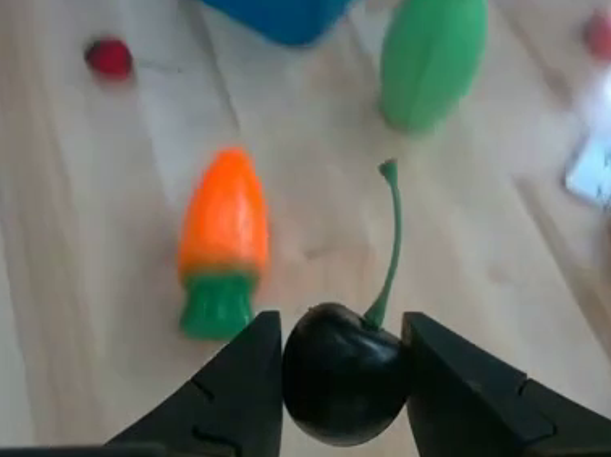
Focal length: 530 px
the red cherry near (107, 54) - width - 2.3cm
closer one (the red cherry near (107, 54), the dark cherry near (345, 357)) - The dark cherry
